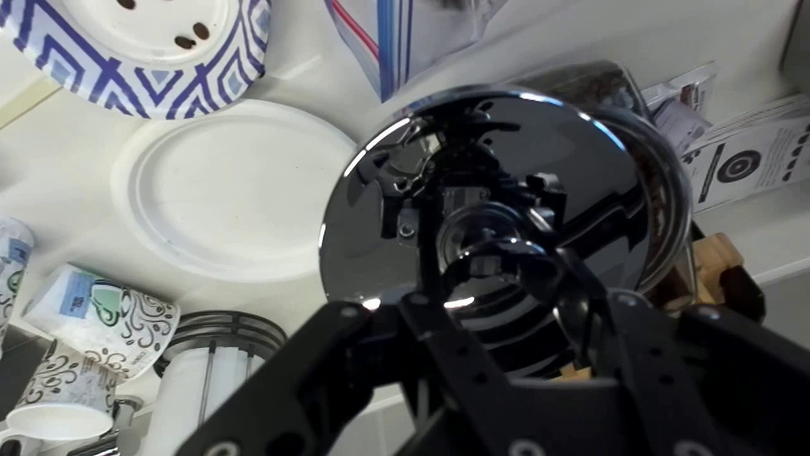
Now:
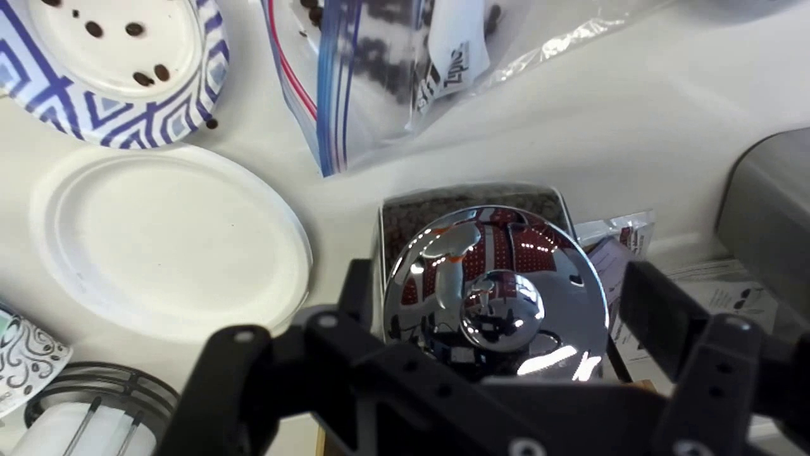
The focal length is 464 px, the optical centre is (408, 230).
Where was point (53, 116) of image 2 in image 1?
[116, 102]
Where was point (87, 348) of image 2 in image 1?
[188, 302]
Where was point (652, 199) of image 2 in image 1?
[712, 51]
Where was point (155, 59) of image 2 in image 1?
[192, 18]
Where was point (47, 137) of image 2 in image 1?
[112, 122]
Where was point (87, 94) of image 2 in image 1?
[137, 70]
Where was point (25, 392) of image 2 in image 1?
[156, 349]
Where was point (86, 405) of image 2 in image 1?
[205, 349]
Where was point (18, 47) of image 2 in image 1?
[63, 39]
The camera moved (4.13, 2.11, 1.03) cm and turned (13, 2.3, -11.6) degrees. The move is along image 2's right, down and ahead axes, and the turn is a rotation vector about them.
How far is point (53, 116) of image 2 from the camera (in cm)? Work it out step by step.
Match in image 1: (116, 102)
Lens distortion: small
Without the rotation = (116, 102) rotated by (-13, -2.3, 11.6) degrees = (125, 152)
Shift in x = 125 − 53 = 72 px
Pixels from centre = 125 − 408 = -283 px
Depth = (focal length × move right − pixels from centre × move ahead) / shift = (464 × 4.13 − (-283) × 1.03) / 72 = (1916.32 − (-291.49)) / 72 = 2207.81 / 72 = 30.7 cm
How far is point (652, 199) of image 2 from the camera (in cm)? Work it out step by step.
Match in image 1: (712, 51)
Lens distortion: small
Without the rotation = (712, 51) rotated by (-13, -2.3, 11.6) degrees = (691, 223)
Shift in x = 691 − 652 = 39 px
Pixels from centre = 691 − 408 = 283 px
Depth = (focal length × move right − pixels from centre × move ahead) / shift = (464 × 4.13 − 283 × 1.03) / 39 = (1916.32 − 291.49) / 39 = 1624.83 / 39 = 41.7 cm
